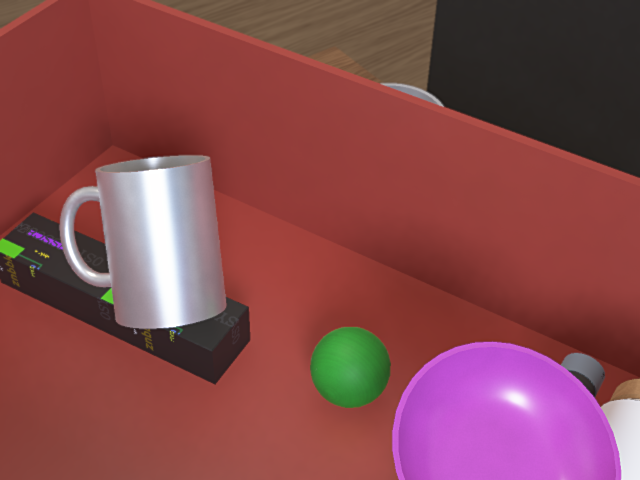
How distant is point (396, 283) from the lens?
780mm

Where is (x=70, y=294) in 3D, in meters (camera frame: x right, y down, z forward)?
(-0.187, 0.041, 0.727)

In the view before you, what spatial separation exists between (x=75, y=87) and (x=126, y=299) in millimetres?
260

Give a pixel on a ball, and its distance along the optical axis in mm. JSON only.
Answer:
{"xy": [350, 367], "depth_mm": 655}

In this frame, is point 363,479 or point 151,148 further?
point 151,148

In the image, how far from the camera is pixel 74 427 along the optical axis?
67.6 cm

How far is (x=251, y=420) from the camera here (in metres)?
0.683

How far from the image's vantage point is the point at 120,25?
792mm

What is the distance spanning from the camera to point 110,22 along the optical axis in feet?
2.612

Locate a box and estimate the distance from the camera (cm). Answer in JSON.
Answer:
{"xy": [63, 291], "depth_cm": 73.0}

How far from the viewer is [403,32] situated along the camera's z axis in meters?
2.509

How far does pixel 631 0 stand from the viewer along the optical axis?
88.1 centimetres

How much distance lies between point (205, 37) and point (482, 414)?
0.376 meters

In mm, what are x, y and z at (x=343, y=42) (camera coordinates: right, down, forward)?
(60, -503, 2470)

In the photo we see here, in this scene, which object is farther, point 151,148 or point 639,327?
point 151,148

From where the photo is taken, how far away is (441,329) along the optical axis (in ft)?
2.448

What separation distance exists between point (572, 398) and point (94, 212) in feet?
1.528

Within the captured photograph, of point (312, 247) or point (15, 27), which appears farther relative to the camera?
point (312, 247)
